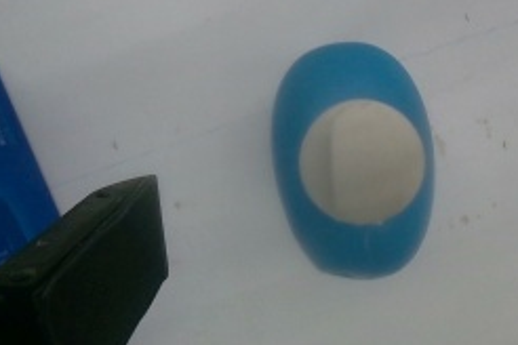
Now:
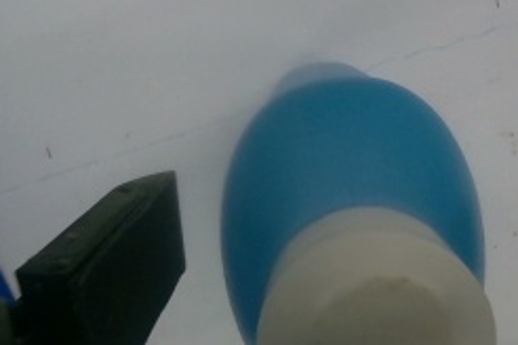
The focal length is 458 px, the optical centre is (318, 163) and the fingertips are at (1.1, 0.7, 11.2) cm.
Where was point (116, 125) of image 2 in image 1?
[168, 121]
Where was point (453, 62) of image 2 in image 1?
[433, 62]
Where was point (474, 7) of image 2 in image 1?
[448, 21]
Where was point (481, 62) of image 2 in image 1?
[455, 62]
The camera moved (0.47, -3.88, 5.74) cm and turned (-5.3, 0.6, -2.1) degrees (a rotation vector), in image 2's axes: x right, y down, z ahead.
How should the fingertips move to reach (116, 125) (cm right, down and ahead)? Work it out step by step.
In image 1: (168, 121)
Lens distortion: small
Corrected for the turn = (168, 121) rotated by (5.3, -0.6, 2.1) degrees = (163, 72)
Disparity in y = 72 - 125 = -53 px
Pixels from centre = 72 - 163 = -91 px
Depth = (focal length × move down - pixels from centre × move ahead) / disparity = (458 × (-3.88) - (-91) × 5.74) / (-53) = (-1777.04 - (-522.34)) / (-53) = -1254.7 / (-53) = 23.7 cm
Right of the camera = (x - centre x) × depth / focal length = (116 - 318) × 23.7 / 458 = -10.5 cm
Down from the camera = (y - centre y) × depth / focal length = (125 - 163) × 23.7 / 458 = -2.0 cm
From the fingertips = (right, down, depth) - fingertips = (-10.5, -2.0, 23.7) - (1.1, 0.7, 11.2) = (-11.6, -2.7, 12.5) cm
Between the fingers? no
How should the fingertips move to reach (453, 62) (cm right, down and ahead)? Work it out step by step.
In image 1: (433, 62)
Lens distortion: small
Corrected for the turn = (433, 62) rotated by (5.3, -0.6, 2.1) degrees = (435, 21)
Disparity in y = 21 - 62 = -41 px
Pixels from centre = 21 - 163 = -142 px
Depth = (focal length × move down - pixels from centre × move ahead) / disparity = (458 × (-3.88) - (-142) × 5.74) / (-41) = (-1777.04 - (-815.08)) / (-41) = -961.96 / (-41) = 23.5 cm
Right of the camera = (x - centre x) × depth / focal length = (453 - 318) × 23.5 / 458 = 6.9 cm
Down from the camera = (y - centre y) × depth / focal length = (62 - 163) × 23.5 / 458 = -5.2 cm
From the fingertips = (right, down, depth) - fingertips = (6.9, -5.2, 23.5) - (1.1, 0.7, 11.2) = (5.8, -5.9, 12.3) cm
Between the fingers? no
